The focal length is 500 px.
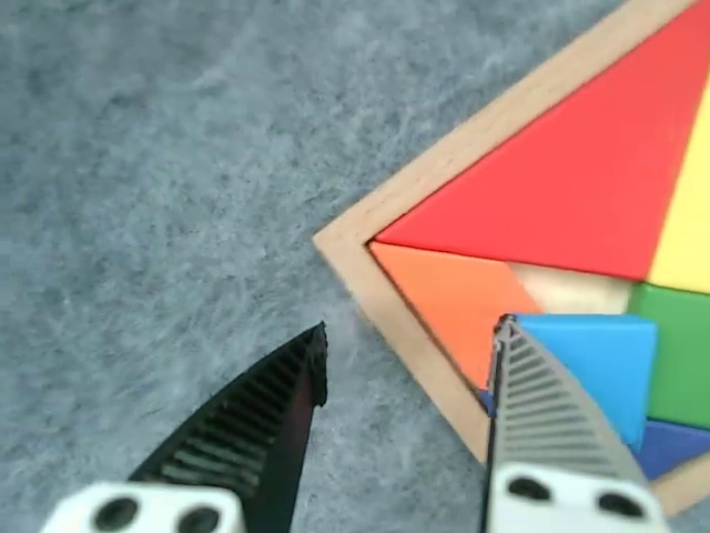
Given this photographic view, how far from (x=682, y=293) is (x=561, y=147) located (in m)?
0.047

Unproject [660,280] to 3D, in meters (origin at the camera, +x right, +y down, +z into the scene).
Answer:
(0.075, 0.003, 0.124)

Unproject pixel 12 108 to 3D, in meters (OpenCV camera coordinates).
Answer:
(-0.101, -0.047, 0.147)

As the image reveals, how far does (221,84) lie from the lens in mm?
138

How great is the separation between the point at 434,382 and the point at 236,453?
67 millimetres

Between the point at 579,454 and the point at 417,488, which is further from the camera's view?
the point at 417,488

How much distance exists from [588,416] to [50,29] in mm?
166

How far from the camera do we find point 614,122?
11.9 cm

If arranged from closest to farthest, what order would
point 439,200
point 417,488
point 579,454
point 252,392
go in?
point 579,454 < point 252,392 < point 439,200 < point 417,488

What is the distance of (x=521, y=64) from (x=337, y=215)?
61 millimetres

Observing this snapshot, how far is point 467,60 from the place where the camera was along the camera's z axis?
0.422 feet

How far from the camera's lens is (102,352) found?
0.528ft

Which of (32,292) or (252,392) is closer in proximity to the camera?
(252,392)

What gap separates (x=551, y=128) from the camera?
0.121 metres

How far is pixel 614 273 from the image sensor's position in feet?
0.412

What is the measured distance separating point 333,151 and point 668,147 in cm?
8.2

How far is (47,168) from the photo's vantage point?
0.149m

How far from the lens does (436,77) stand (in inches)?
5.14

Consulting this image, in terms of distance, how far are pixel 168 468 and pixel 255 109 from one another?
9.5cm

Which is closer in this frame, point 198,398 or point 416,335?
point 416,335

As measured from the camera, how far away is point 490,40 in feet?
0.417

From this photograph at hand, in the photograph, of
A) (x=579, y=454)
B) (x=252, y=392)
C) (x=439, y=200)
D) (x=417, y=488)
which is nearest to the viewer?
(x=579, y=454)

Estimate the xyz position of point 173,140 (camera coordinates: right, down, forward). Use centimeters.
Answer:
(-5.2, -3.6, 14.3)
